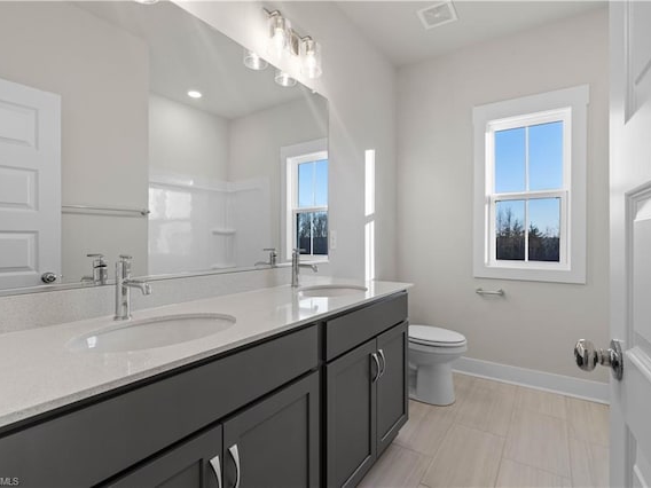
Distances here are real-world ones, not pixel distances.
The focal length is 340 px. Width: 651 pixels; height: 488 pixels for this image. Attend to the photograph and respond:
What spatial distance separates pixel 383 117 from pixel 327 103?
86 cm

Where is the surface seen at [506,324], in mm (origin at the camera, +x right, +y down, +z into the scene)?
(1418, 633, 2620)

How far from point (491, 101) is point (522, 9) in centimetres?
60

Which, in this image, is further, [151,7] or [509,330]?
[509,330]

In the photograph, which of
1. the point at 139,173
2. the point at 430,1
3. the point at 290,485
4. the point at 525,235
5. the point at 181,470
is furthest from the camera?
the point at 525,235

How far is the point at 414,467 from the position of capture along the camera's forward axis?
1643 millimetres

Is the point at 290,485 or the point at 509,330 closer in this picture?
the point at 290,485

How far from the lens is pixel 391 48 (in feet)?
9.15

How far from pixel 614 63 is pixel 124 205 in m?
1.41

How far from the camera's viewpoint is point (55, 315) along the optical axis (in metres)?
1.04

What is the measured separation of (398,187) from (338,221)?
40.8 inches

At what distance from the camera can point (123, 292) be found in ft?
3.63

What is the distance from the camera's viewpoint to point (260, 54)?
1.76 m

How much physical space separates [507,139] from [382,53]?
1253 millimetres

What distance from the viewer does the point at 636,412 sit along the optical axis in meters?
0.52

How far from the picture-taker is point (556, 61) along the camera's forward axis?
242 centimetres

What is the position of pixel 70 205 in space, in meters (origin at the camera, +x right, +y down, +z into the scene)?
(-0.78, -0.12, 1.07)

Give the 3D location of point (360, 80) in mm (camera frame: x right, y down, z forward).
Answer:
(265, -1228, 2549)

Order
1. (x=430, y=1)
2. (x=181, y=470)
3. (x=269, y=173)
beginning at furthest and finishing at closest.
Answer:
1. (x=430, y=1)
2. (x=269, y=173)
3. (x=181, y=470)

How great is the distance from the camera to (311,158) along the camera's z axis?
2073 millimetres

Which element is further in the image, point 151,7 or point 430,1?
point 430,1

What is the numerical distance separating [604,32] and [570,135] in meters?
0.68

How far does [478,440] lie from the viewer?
185cm
